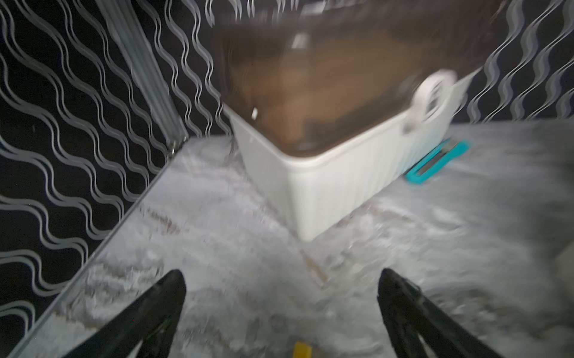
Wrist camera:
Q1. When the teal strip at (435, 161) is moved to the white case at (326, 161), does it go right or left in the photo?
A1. Left.

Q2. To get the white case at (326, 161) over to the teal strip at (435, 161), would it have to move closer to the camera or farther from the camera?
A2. Farther.

